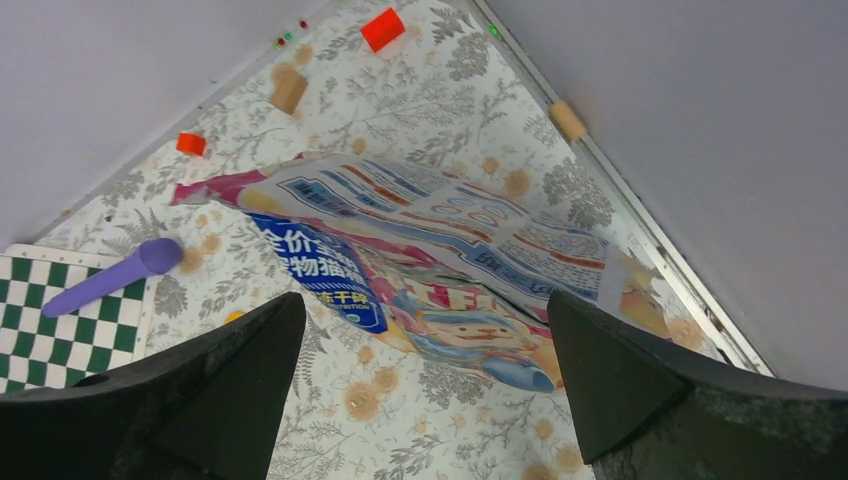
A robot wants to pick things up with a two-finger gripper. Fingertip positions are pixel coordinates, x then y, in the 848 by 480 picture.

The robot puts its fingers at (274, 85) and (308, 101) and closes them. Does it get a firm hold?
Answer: Yes

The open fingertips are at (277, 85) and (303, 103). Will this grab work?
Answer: Yes

